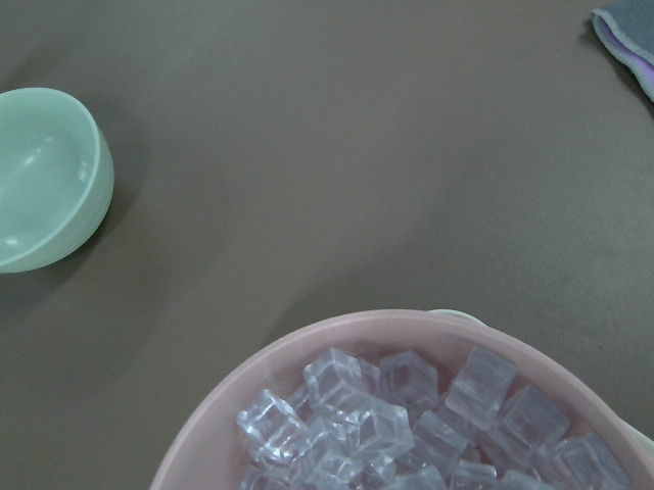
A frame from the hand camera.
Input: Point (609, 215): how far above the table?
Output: 0.0 centimetres
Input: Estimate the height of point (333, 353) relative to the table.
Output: 7.5 centimetres
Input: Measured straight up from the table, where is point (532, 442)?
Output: 7.4 centimetres
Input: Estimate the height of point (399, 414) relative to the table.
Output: 6.4 centimetres
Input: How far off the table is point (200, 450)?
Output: 8.6 centimetres
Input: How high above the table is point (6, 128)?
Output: 3.7 centimetres
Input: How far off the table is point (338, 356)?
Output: 7.3 centimetres
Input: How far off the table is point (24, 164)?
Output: 1.5 centimetres
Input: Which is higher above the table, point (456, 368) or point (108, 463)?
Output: point (456, 368)
